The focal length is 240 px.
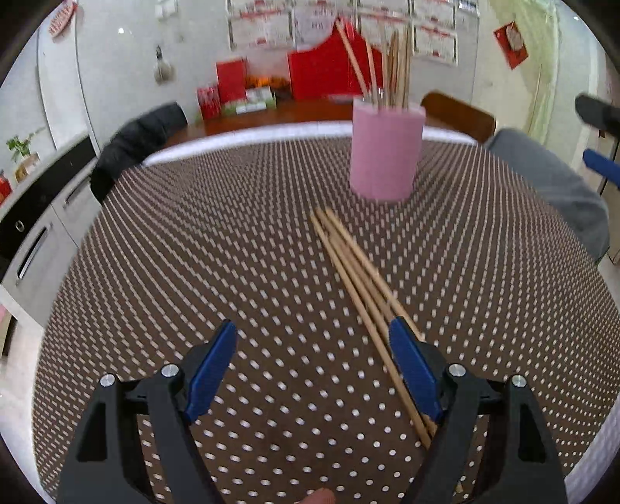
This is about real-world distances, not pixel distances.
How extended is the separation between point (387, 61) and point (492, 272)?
280mm

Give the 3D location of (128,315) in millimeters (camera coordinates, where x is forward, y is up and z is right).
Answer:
(170, -52, -170)

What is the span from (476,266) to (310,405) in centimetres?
19.7

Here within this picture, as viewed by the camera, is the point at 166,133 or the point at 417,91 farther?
the point at 417,91

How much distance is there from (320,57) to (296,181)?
689mm

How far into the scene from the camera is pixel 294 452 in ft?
0.356

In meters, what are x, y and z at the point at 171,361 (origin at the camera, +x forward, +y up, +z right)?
(0.146, -0.077, -0.106)

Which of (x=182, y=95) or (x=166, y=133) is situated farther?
(x=182, y=95)

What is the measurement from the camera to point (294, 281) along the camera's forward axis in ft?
0.647

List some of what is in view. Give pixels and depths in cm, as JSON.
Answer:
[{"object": "pink cup", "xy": [386, 151], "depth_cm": 21.9}, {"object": "black jacket", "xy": [140, 136], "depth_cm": 48.6}, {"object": "dotted brown tablecloth", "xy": [233, 248], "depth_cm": 22.2}]

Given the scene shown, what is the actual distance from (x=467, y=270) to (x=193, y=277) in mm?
258

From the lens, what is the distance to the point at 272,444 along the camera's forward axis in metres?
0.112

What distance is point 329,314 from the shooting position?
0.175 metres

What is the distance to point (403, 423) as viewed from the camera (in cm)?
11.7

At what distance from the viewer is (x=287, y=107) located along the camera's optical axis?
644 millimetres

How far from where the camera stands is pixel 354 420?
0.122 metres

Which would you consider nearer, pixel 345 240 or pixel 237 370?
pixel 237 370

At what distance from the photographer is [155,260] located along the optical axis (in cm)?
21.4
